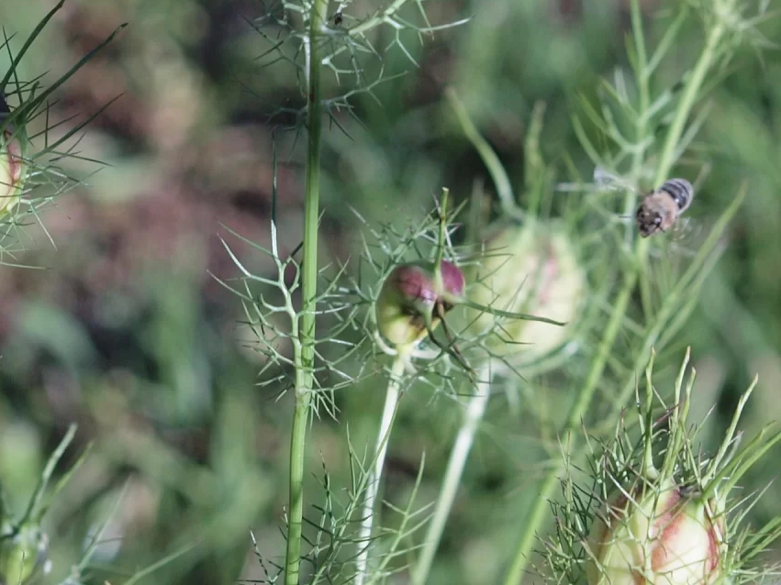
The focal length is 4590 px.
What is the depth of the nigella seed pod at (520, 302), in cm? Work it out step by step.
Edge pixels: (528, 222), (528, 364)
Actual size ~ 2.0 cm
Size in pixels = 364 - 222 = 142 px
Distance from the camera = focal length * actual size / size in pixels = 4590 * 2.0 / 142 = 64.6 cm
